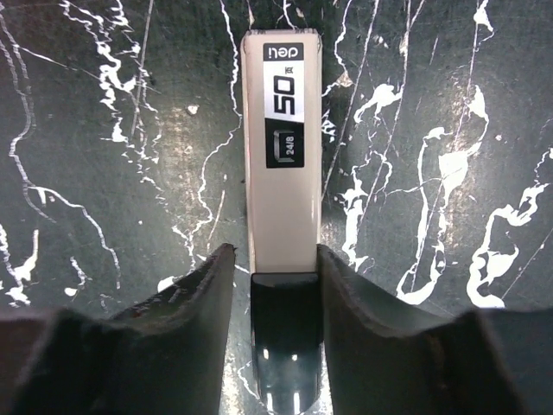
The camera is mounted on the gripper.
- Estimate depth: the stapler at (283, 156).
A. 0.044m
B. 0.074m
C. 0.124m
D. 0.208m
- C. 0.124m
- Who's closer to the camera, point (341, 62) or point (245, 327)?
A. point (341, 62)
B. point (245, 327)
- A. point (341, 62)
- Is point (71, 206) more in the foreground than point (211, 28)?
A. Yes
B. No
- B. No
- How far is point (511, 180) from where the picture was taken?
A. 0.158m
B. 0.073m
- A. 0.158m
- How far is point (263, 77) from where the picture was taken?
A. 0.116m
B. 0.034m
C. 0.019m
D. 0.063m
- A. 0.116m
